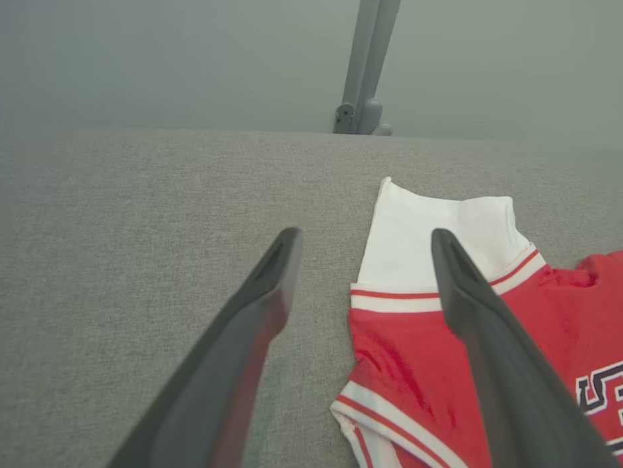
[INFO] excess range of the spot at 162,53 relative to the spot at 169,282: 0.305 m.
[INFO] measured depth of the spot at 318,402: 0.183 m.
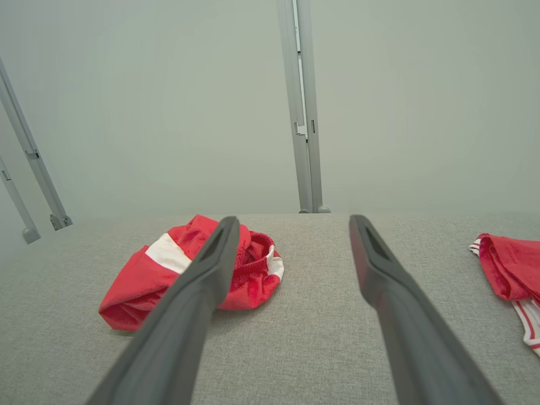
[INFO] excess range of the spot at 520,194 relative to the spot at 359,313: 0.401 m.
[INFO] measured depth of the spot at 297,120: 0.773 m.
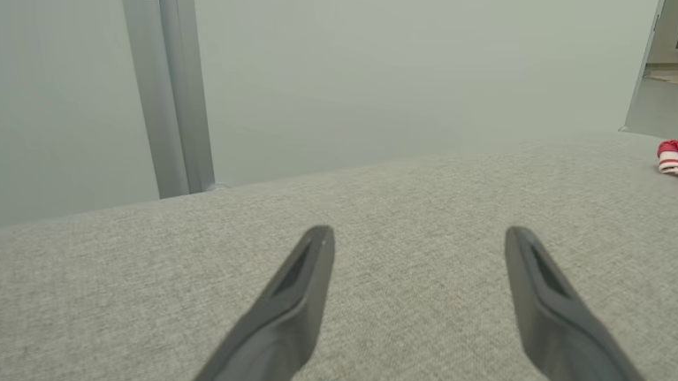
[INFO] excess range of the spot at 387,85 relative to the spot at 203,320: 0.529 m.
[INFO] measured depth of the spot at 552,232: 0.208 m.
